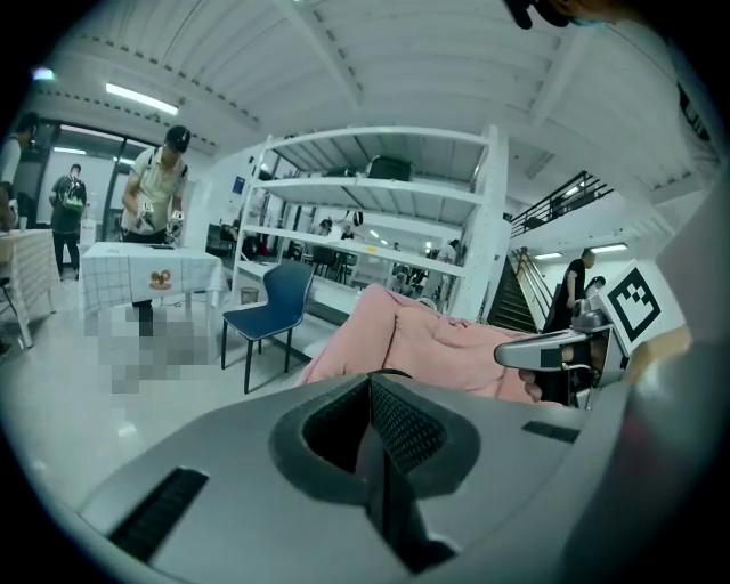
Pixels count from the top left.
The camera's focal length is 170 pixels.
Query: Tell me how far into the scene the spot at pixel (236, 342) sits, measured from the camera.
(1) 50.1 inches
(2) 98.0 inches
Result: (1) 50.1 inches
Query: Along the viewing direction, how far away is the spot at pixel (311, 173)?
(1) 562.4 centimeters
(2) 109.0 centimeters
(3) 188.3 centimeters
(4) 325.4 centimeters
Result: (3) 188.3 centimeters
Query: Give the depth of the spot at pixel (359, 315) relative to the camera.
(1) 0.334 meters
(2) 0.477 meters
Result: (2) 0.477 meters
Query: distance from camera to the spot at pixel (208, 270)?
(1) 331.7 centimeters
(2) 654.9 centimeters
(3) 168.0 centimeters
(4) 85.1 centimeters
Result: (4) 85.1 centimeters
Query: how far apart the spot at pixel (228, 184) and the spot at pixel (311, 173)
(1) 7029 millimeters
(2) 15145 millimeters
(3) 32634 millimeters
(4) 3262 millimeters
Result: (4) 3262 millimeters
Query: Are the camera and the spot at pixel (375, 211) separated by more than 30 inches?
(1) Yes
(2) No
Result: (1) Yes
